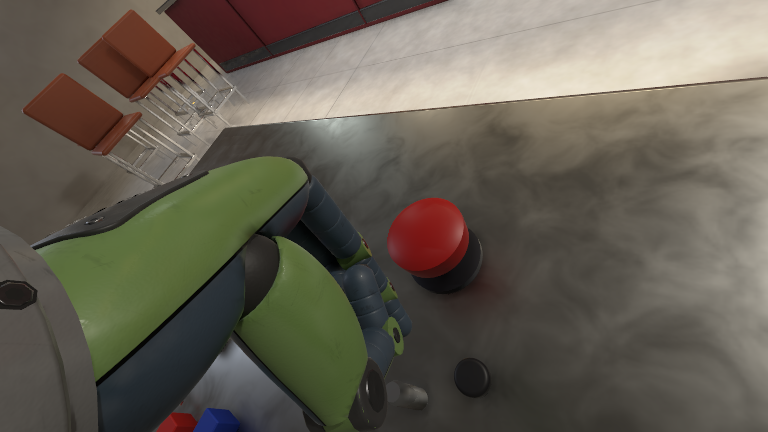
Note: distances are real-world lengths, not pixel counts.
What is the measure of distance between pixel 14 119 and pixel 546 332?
6.80 m

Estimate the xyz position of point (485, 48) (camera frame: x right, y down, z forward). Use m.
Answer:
(0.613, -1.012, 1.915)

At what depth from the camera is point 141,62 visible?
9.736 ft

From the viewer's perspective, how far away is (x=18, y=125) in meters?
4.41

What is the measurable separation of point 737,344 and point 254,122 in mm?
3529

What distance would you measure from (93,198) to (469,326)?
6657mm

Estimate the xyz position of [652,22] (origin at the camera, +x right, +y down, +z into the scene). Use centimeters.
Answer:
(118.6, -85.5, 140.1)

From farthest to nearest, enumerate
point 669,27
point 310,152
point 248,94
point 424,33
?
point 248,94
point 424,33
point 669,27
point 310,152

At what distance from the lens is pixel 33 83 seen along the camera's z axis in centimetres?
445.8

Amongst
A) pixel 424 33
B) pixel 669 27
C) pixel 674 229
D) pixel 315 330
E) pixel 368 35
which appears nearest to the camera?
pixel 315 330

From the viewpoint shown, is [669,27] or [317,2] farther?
[317,2]

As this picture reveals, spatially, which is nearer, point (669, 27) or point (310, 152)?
point (310, 152)

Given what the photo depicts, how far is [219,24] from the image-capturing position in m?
3.91

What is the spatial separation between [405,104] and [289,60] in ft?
7.70

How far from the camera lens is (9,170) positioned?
4398 millimetres

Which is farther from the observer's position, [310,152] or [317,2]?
[317,2]

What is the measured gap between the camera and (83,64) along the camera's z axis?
2.82 metres

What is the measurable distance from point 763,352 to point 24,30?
23.349 ft

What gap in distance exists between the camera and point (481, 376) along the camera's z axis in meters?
0.27

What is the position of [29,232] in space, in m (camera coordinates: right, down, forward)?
(-5.164, 0.240, 4.619)

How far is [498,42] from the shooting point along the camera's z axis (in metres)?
1.88

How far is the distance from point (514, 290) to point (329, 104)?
2523mm

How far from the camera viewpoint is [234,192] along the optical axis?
82 millimetres
